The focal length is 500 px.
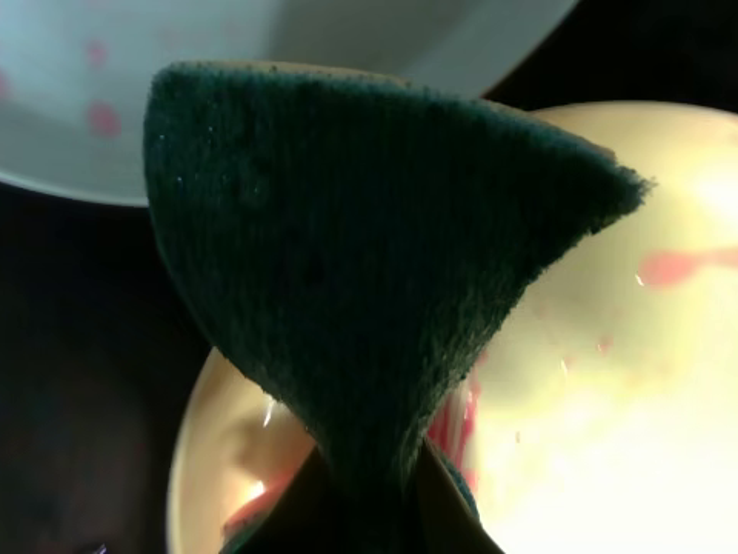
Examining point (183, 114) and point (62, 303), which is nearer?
point (183, 114)

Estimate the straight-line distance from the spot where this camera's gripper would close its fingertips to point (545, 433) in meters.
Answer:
0.052

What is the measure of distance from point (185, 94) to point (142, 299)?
0.218ft

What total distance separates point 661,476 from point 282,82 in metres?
0.132

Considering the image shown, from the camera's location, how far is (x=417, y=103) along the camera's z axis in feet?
0.203

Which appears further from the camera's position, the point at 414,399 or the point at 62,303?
the point at 62,303

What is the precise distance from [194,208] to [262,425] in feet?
0.200

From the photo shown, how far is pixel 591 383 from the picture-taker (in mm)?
121

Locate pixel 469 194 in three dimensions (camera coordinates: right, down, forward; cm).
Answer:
(1.3, -1.1, 6.5)

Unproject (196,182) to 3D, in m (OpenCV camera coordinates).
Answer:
(-0.024, -0.013, 0.068)

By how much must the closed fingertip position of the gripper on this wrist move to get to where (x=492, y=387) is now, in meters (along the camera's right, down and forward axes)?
(0.030, -0.008, 0.023)

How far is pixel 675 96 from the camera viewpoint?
4.47 inches

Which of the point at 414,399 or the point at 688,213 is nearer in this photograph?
the point at 414,399

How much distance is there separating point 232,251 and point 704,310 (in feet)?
0.365

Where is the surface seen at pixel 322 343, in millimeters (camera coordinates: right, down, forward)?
(-6, 9, 68)

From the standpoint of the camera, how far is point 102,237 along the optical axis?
0.116 m

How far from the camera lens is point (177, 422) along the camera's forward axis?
0.411 ft

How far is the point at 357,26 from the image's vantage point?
0.349 feet

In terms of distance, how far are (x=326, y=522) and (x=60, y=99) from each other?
0.099 metres

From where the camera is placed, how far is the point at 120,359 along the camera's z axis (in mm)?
122

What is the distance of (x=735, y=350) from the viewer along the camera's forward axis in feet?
0.397

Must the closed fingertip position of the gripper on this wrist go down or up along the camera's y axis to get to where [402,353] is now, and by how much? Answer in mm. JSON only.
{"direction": "up", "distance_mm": 23}

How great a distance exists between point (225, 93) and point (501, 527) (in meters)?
0.119

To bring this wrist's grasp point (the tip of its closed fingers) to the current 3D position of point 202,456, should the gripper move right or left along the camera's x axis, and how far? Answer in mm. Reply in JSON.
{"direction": "left", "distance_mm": 37}

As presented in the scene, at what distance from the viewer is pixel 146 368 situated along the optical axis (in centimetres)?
12.2
